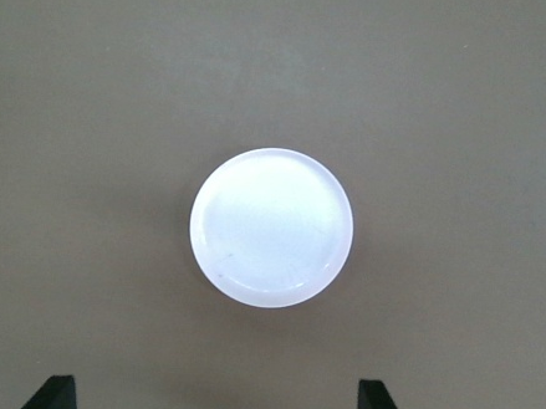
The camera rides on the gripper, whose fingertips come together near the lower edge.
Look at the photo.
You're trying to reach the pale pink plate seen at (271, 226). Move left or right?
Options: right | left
right
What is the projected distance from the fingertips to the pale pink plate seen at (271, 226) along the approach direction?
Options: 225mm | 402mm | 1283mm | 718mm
402mm
